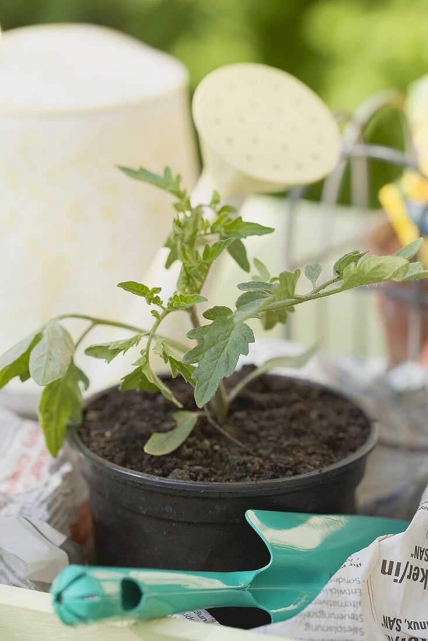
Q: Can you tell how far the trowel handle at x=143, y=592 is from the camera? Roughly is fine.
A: 47 cm
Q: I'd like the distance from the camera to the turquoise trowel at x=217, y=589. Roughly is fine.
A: 51 cm
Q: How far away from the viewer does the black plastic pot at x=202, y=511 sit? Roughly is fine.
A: 54 cm
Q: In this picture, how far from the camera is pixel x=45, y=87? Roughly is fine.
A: 68 cm
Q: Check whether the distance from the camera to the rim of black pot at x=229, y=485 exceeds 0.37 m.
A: Yes
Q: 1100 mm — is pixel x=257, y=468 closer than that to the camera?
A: Yes
